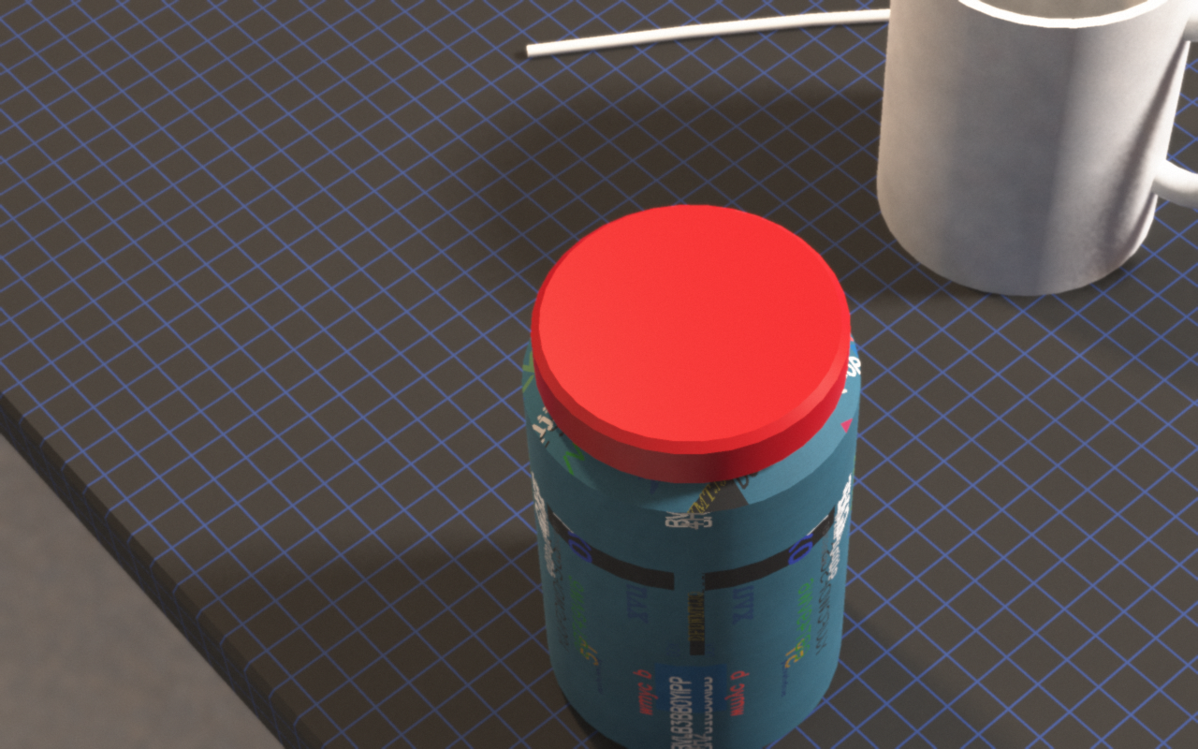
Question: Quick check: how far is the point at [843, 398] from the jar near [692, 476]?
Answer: 4.4 centimeters

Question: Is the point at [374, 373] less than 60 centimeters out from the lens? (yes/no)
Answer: no

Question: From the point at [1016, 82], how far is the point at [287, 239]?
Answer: 23.2 centimeters

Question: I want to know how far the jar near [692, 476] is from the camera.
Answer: 54.8 centimeters

